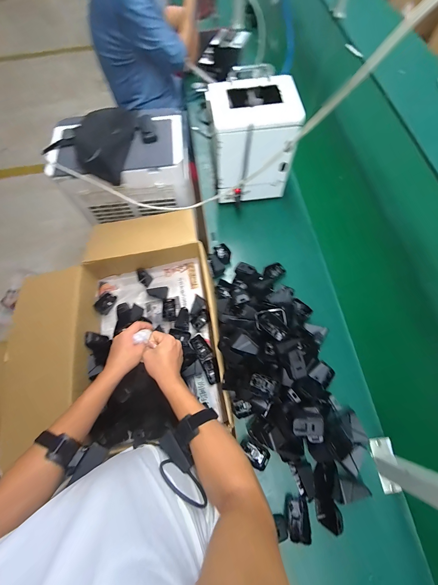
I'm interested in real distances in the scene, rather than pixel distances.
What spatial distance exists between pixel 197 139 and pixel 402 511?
136.8cm

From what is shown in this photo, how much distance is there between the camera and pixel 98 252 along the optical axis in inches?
34.12

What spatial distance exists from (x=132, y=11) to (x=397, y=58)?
1.128m

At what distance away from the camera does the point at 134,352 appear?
19.73 inches

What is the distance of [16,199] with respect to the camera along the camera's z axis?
1709 mm

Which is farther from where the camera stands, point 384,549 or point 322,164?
point 322,164

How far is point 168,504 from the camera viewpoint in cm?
29.4

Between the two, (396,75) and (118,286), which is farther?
(396,75)

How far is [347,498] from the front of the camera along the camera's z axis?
52.7 centimetres

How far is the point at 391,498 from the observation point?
62.7cm

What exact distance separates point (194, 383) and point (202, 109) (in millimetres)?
1123

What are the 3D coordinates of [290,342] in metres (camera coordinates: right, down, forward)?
(0.164, 0.115, 0.550)

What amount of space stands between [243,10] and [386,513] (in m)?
2.143

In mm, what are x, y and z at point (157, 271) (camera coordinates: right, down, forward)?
(-219, -75, 845)

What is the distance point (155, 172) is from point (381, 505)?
1160 mm

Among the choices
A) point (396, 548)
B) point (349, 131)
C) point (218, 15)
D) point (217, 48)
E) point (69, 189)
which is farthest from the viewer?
point (218, 15)

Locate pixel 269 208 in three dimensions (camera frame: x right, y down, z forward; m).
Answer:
(0.183, -0.306, 0.868)

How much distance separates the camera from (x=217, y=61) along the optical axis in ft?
3.392

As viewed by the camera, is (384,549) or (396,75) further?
(396,75)

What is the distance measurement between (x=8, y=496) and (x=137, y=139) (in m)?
0.919

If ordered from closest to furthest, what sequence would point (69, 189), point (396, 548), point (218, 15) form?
point (396, 548) → point (69, 189) → point (218, 15)

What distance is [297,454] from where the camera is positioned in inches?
20.48

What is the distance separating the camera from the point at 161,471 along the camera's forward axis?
0.362 metres
